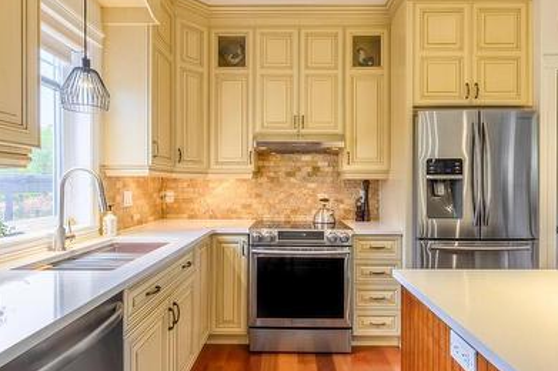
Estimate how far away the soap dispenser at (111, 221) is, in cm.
243.2
